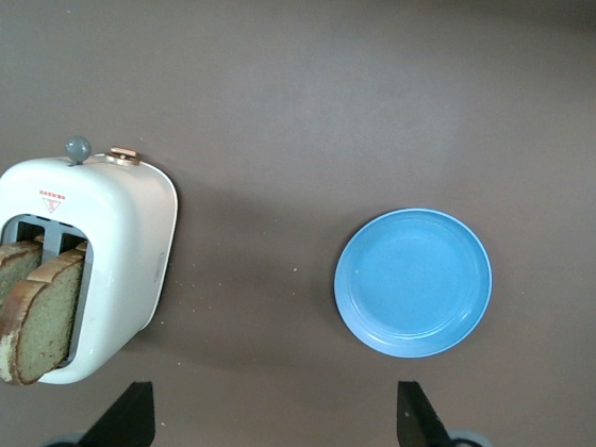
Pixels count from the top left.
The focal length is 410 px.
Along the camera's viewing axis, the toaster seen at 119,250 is 15.5 inches out.
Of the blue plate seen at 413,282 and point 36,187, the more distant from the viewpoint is the blue plate seen at 413,282.
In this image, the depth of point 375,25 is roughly 19.5 inches.
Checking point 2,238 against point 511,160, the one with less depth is point 2,238.
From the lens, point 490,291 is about 20.4 inches away.
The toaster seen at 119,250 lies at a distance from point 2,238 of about 4.3 inches.
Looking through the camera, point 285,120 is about 20.3 inches away.
